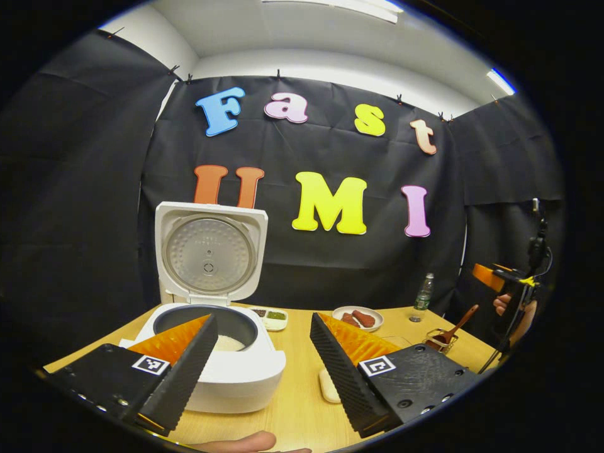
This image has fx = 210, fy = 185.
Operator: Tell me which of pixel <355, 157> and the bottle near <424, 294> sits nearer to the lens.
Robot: The bottle near <424, 294>
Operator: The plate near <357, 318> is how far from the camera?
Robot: ~63.1 cm
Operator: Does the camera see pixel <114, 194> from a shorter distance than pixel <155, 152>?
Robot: Yep
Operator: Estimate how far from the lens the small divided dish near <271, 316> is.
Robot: ~61.2 cm
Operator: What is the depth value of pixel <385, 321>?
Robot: ~65.1 cm
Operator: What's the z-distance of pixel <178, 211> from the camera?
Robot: ~28.9 cm
